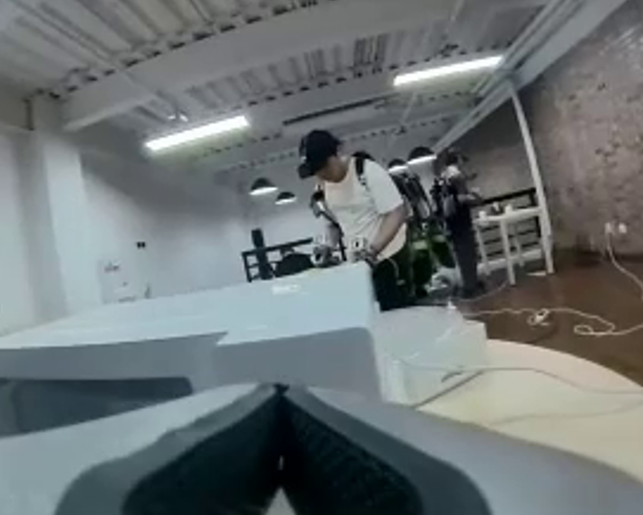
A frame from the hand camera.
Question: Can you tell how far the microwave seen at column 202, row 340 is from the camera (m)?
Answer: about 0.240 m

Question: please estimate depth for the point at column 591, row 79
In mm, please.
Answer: about 2903 mm

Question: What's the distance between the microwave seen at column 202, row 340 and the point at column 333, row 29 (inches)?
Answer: about 118.8 in

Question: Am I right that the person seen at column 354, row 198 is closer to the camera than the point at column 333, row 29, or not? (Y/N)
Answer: Y

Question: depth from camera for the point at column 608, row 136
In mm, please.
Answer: about 2949 mm

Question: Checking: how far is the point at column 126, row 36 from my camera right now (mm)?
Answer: about 2296 mm

